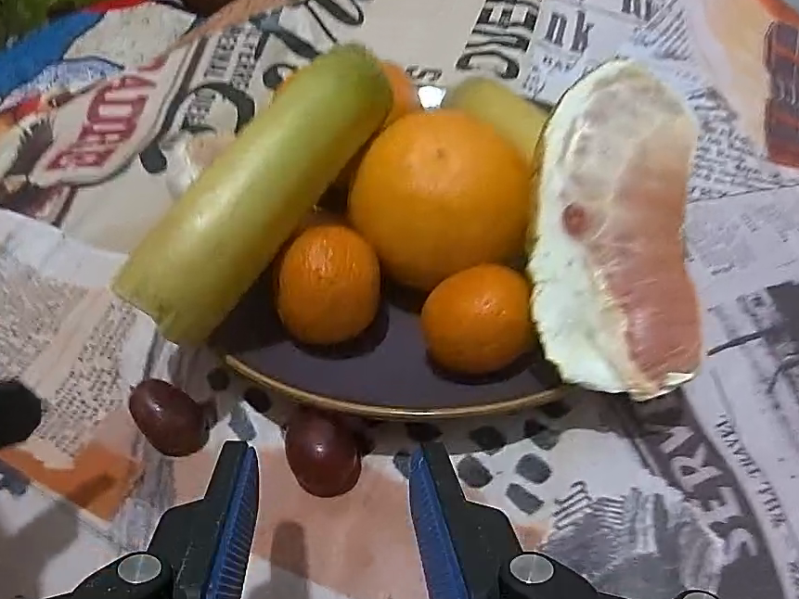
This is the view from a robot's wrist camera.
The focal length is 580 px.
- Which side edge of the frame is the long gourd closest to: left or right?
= left
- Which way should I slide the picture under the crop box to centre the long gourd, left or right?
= right
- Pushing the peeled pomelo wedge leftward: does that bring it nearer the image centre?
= yes
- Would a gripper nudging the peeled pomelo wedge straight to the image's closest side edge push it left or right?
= right
